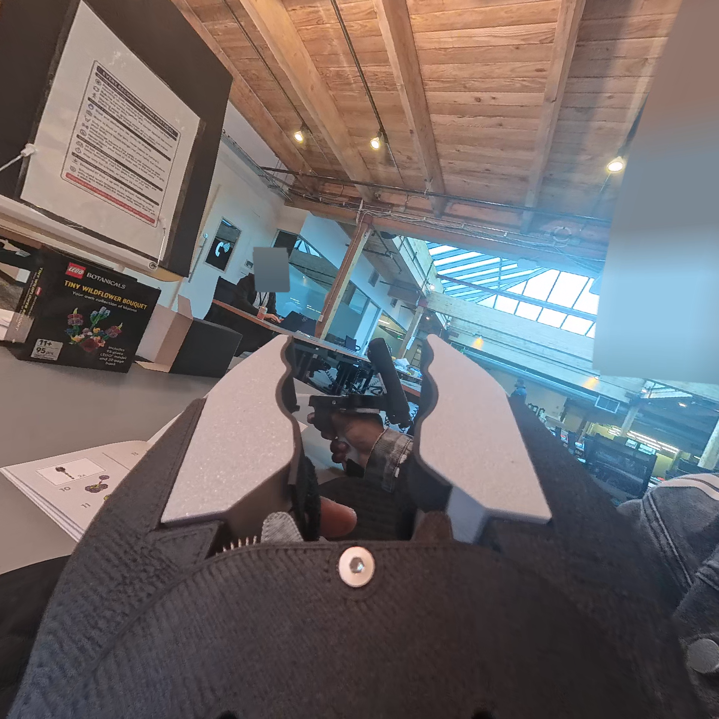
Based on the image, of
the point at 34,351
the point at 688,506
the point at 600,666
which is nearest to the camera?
the point at 600,666

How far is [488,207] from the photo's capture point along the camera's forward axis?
427.4 centimetres

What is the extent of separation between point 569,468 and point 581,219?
486.9 cm

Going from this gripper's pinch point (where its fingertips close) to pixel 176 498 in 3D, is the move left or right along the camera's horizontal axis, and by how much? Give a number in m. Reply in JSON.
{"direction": "left", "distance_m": 0.038}

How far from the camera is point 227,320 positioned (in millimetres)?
2950

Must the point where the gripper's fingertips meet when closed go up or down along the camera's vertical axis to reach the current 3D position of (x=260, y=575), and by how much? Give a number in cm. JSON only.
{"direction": "down", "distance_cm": 4.4}

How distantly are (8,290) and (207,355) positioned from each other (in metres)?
4.212

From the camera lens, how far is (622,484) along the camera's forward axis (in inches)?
104.05

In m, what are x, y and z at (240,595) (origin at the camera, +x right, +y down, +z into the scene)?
(-0.018, 0.036, 0.046)

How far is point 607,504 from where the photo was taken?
0.203 ft

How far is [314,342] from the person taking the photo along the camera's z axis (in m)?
3.171

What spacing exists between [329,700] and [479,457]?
2.01 inches

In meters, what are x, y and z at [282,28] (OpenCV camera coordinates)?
(-0.724, -3.099, 2.822)

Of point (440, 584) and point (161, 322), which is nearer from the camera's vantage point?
point (440, 584)

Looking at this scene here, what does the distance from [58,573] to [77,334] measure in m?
0.357

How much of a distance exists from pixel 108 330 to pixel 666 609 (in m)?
0.654

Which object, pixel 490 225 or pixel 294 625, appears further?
pixel 490 225

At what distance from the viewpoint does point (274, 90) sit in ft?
12.630

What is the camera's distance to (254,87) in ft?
12.869

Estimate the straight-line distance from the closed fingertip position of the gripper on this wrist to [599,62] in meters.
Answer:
3.440

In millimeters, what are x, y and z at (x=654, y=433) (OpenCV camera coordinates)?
(4716, 1183, 4824)

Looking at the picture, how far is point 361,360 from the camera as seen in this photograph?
450.0 centimetres

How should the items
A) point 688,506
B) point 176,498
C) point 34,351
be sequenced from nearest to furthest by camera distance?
point 176,498, point 688,506, point 34,351

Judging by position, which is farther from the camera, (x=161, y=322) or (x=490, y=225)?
(x=490, y=225)

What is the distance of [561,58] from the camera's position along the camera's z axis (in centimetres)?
201.9

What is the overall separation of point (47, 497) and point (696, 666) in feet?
1.326

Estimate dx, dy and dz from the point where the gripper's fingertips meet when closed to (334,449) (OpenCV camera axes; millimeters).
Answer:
(-33, 130, 262)
